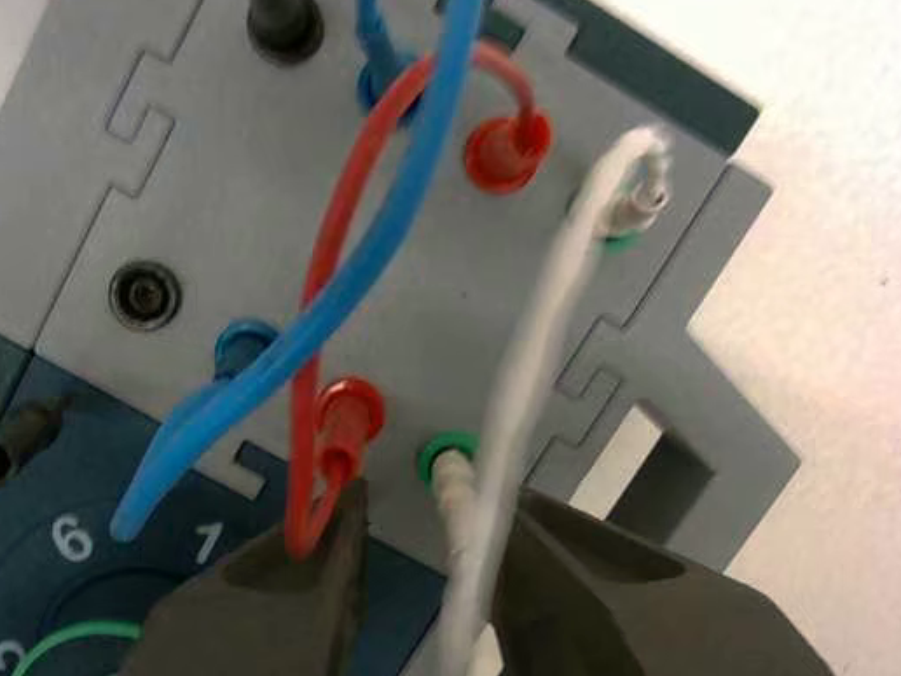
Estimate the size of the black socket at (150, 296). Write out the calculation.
Actual size ≈ 1.4 cm
Endpoints: (109, 296), (180, 296)
Apparent size = 180 − 109 = 71 px
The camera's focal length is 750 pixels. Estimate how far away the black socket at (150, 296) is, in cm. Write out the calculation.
Distance = focal length × actual size ÷ apparent size = 750 × 1.4 ÷ 71 = 14.8 cm
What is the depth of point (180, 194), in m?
0.141
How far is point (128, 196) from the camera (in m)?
0.141
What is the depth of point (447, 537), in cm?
15.1
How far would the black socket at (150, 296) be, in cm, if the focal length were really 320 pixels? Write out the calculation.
Distance = focal length × actual size ÷ apparent size = 320 × 1.4 ÷ 71 = 6.3 cm
